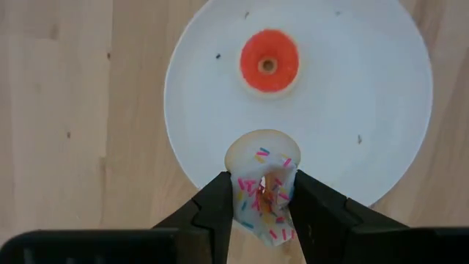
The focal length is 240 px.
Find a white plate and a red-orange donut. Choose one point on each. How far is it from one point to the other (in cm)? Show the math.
White plate: at (366, 110), depth ~ 18.6 cm
Red-orange donut: at (269, 61), depth ~ 17.2 cm
Gap across the image ~ 8.6 cm
Depth gap = 18.6 - 17.2 = 1.4 cm
Distance = sqrt(gap across the image**2 + depth gap**2) = sqrt(8.6**2 + 1.4**2) = 8.7 cm
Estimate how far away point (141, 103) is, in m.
0.21
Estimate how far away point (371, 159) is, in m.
0.19
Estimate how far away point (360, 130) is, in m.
0.19
